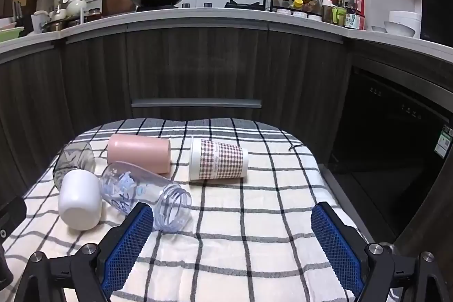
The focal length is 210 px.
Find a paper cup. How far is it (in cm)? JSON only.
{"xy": [212, 160], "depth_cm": 32.7}
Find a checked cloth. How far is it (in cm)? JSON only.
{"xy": [246, 281], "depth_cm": 20.1}
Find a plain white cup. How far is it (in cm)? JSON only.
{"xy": [80, 191], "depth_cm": 22.0}
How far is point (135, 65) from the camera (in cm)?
80.3
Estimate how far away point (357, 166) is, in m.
0.812
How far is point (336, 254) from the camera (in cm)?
7.8
